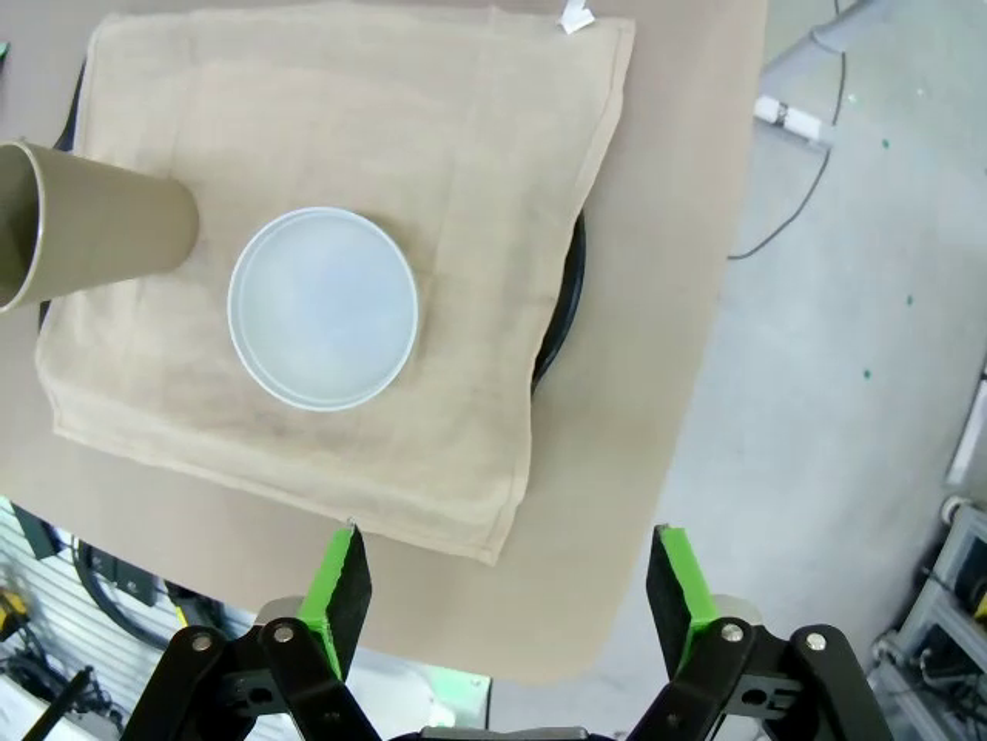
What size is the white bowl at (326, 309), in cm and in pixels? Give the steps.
True span ≈ 12.4 cm
Edge pixels: (323, 207), (323, 411)
Span in pixels = 411 - 207 = 204 px
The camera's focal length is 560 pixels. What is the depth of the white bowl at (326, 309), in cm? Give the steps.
Depth = focal length · true span / span in pixels = 560 · 12.4 / 204 = 34.0 cm
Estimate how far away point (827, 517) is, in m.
1.319
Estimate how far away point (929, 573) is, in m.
1.310
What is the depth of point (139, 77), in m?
0.313
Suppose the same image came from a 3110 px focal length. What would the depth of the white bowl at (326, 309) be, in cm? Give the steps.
Depth = focal length · true span / span in pixels = 3110 · 12.4 / 204 = 189.0 cm
